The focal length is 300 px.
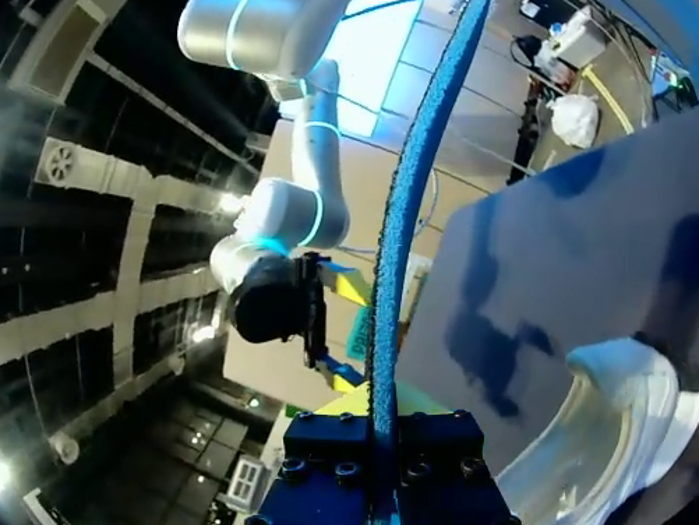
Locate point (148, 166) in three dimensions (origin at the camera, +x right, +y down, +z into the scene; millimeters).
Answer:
(-3291, -1536, 3784)

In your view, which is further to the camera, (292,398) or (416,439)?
(292,398)

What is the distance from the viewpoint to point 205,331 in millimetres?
6656

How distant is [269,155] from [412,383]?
190.6 cm

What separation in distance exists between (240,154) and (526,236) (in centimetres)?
650.4

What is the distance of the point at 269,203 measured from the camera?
44.6 centimetres

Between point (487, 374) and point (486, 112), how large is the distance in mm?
2285

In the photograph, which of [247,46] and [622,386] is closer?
[622,386]

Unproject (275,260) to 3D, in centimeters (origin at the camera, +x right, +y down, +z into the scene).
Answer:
(-10.0, -0.3, 39.1)

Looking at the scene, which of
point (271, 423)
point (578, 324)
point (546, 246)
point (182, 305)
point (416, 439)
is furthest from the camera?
point (271, 423)

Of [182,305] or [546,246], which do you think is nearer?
[546,246]

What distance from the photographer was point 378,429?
0.077 meters

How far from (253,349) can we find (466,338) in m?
2.359

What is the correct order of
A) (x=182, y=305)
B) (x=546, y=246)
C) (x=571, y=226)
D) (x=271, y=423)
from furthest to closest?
1. (x=271, y=423)
2. (x=182, y=305)
3. (x=546, y=246)
4. (x=571, y=226)

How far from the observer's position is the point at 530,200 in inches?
16.98

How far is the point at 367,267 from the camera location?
221.7 centimetres

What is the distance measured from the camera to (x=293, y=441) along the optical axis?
7.1 centimetres

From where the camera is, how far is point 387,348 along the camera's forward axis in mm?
79

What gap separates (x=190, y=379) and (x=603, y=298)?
8.203 metres

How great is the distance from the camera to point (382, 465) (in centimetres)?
7.2

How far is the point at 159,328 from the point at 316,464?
666.0 cm

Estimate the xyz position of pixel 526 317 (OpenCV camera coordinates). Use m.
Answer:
(0.243, 0.076, 0.349)

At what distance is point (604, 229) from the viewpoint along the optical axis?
236mm
